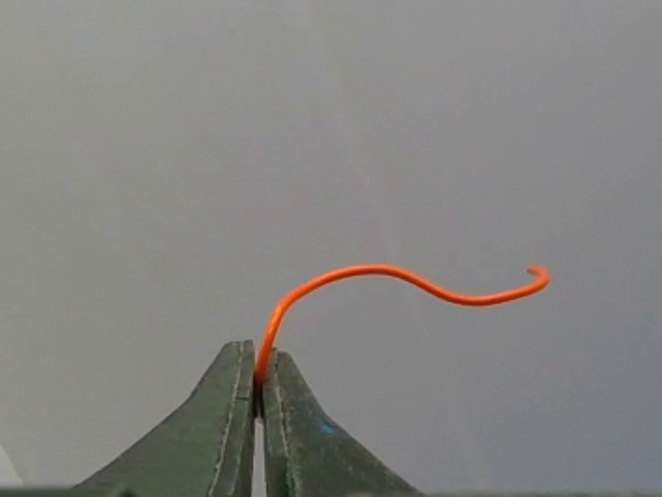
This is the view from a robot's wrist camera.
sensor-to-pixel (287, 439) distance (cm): 9.4
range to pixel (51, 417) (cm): 60.7
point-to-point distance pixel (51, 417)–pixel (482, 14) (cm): 46.3
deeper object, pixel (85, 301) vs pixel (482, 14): pixel (85, 301)
